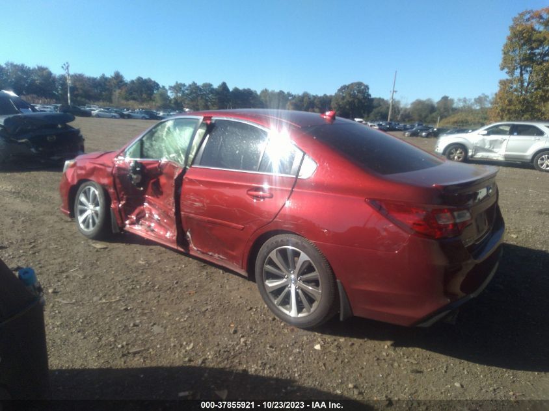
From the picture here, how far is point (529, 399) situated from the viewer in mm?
2417

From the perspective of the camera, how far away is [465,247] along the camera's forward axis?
2.65 metres

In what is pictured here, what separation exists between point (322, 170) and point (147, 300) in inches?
74.1

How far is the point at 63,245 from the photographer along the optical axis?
15.4 ft

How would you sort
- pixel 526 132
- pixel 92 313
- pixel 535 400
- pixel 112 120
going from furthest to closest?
pixel 112 120 → pixel 526 132 → pixel 92 313 → pixel 535 400

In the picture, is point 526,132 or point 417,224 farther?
point 526,132

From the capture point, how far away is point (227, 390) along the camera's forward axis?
246cm

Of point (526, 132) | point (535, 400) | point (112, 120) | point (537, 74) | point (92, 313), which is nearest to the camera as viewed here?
point (535, 400)

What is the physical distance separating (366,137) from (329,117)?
49 centimetres

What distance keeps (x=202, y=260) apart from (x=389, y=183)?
2.39m

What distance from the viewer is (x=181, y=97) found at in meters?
61.9

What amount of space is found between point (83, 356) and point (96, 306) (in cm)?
71

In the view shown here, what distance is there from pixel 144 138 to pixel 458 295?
11.3ft

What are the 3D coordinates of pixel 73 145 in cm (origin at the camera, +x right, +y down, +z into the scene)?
(-467, -141, 949)

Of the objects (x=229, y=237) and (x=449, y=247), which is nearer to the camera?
(x=449, y=247)

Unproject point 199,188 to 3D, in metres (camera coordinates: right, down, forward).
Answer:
(-0.67, -0.15, 3.66)

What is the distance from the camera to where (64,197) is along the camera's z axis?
5.22 meters

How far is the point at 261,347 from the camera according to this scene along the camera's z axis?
2901mm

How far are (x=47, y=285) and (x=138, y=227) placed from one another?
1044 millimetres

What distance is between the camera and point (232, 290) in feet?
12.3

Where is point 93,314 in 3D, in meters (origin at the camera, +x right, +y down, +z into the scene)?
(-1.46, 0.88, 3.28)

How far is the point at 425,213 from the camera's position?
8.31 ft

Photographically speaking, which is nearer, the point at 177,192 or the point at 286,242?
the point at 286,242
